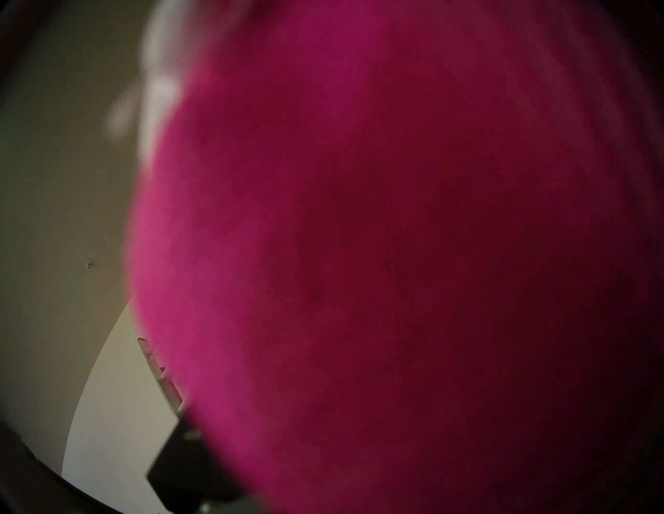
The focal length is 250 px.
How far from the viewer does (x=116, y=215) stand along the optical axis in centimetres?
167.1

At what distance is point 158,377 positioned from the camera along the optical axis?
151.3 cm

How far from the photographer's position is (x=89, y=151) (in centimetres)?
133.3

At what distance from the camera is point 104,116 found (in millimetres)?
1316

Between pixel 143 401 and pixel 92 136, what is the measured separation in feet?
6.08

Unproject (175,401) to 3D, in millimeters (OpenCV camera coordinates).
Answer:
(-952, 904, 1396)

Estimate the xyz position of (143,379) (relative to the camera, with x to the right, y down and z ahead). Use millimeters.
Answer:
(-1363, 915, 1620)

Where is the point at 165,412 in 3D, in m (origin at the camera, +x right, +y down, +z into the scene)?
(-1.085, 1.043, 1.455)

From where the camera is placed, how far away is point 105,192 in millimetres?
1544

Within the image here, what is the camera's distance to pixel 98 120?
1294mm

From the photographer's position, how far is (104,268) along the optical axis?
1740 mm

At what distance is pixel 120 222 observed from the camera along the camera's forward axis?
5.641ft

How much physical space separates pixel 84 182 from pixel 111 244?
522mm

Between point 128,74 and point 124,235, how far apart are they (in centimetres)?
116.8

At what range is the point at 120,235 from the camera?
1.76 meters
